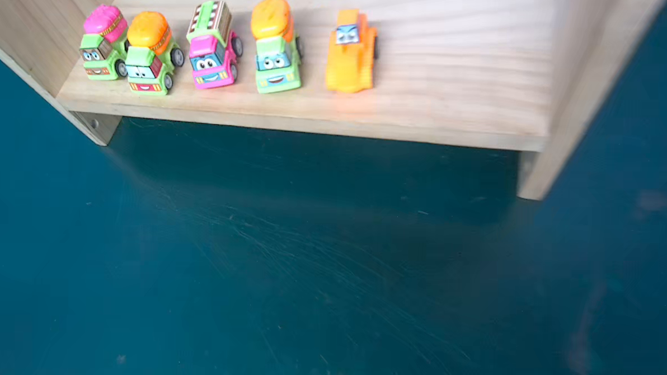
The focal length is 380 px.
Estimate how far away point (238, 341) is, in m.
0.266
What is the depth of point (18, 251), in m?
0.353
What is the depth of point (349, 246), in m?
0.275
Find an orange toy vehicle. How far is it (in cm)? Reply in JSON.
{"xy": [355, 52], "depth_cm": 23.0}
